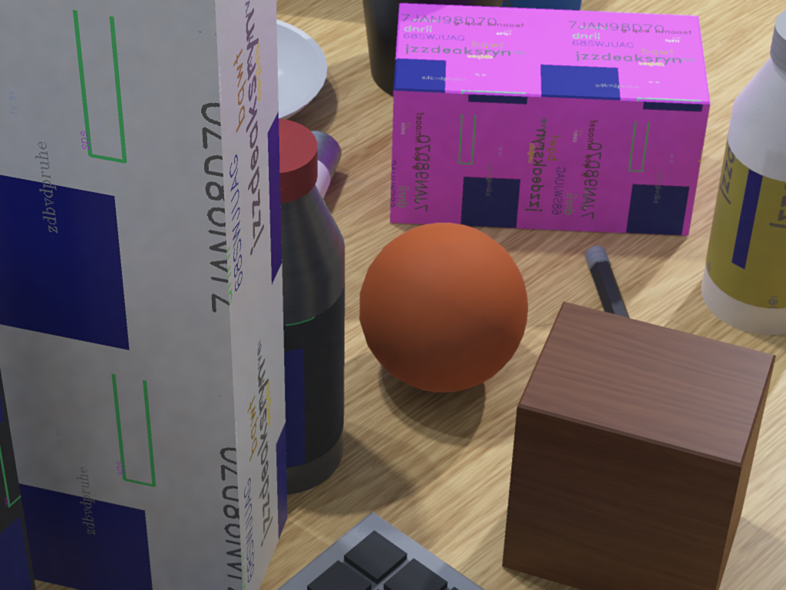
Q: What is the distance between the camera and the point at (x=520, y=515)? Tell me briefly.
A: About 68 cm from the camera.
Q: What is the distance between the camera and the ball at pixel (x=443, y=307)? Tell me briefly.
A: About 72 cm from the camera.
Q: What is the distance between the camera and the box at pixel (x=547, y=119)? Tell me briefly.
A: About 80 cm from the camera.
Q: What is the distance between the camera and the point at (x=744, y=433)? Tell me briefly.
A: About 64 cm from the camera.
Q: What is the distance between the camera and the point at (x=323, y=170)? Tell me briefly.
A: About 84 cm from the camera.
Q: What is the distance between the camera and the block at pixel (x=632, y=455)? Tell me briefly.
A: About 64 cm from the camera.
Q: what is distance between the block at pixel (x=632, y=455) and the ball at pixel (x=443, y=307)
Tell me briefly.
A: Around 11 cm.
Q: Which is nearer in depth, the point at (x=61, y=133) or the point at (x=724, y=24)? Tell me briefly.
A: The point at (x=61, y=133), it seems.
